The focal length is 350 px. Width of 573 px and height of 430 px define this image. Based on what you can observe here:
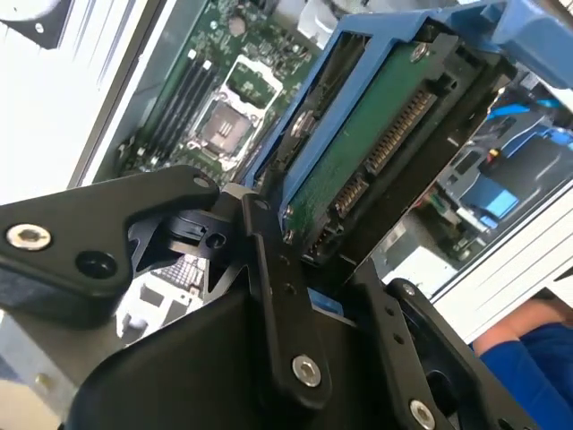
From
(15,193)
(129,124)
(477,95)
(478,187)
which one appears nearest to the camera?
(477,95)

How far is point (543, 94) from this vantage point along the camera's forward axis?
1.035ft

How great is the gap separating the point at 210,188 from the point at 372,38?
0.256 feet

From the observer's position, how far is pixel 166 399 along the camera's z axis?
5.5cm

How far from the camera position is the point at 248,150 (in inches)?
19.19

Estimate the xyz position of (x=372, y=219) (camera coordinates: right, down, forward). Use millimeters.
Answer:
(24, 1, 101)

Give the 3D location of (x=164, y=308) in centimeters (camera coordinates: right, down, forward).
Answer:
(-22.8, 16.8, 65.3)

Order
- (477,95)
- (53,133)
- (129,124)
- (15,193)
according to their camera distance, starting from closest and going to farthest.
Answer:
1. (477,95)
2. (129,124)
3. (53,133)
4. (15,193)

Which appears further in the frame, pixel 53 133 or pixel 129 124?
pixel 53 133

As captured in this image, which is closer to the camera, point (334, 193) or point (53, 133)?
point (334, 193)

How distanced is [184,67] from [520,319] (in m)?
0.94

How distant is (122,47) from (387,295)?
1.012 feet

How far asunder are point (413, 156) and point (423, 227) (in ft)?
1.31

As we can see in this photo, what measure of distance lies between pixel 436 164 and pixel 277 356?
0.06 m

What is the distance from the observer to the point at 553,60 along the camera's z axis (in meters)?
0.07

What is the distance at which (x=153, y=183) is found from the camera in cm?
9.2

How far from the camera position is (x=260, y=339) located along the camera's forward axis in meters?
0.07

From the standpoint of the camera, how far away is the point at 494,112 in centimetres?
36.1

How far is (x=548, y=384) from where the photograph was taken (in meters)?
0.76

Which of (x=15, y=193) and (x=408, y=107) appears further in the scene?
(x=15, y=193)

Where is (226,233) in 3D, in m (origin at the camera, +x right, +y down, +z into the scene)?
(-0.018, 0.005, 0.104)

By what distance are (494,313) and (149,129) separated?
50.2 centimetres

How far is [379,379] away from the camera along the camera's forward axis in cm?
7.6
